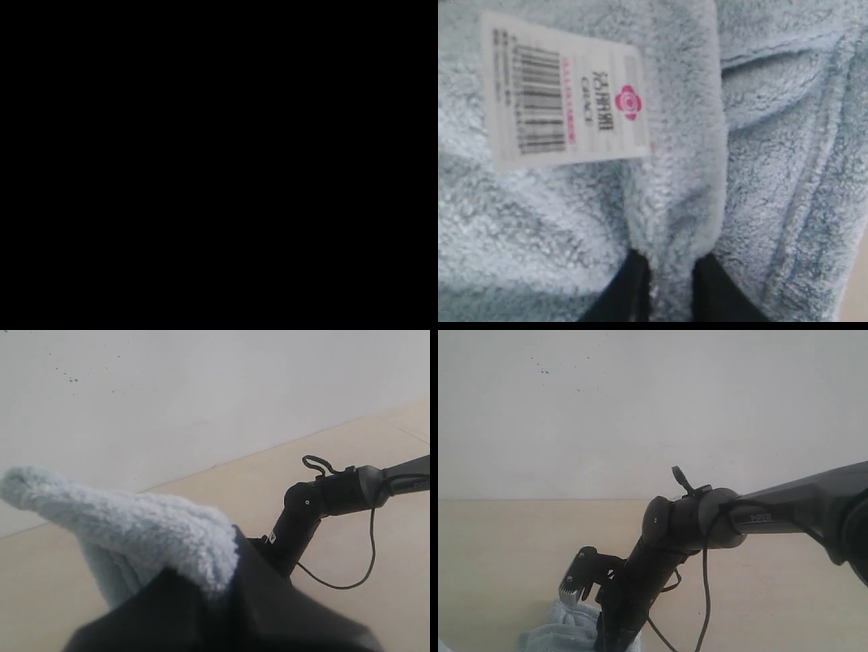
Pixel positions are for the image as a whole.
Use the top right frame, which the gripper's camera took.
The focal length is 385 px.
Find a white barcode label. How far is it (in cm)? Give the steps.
Position in the image: (563, 94)
Edges: (559, 31), (570, 164)
Apparent span = √((570 − 559)² + (164 − 31)²) = 133 px
Real span ≈ 3.4 cm
Depth = focal length × real span / apparent span = 385 × 3.4 / 133 = 9.8 cm
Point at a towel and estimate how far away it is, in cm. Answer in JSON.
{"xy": [790, 156], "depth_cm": 12.4}
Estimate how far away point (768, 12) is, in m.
0.125
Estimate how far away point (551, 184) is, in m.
0.115
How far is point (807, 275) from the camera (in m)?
0.117
